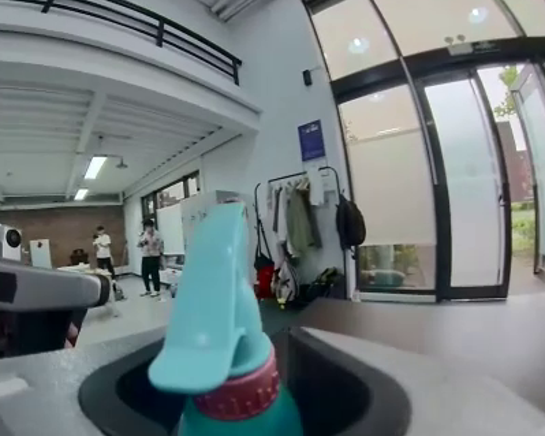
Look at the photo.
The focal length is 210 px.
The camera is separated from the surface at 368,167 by 7.5 feet.
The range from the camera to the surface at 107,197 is 15.1 feet.
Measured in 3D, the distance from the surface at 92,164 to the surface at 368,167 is 12.3 feet.
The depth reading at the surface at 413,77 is 6.1 feet.
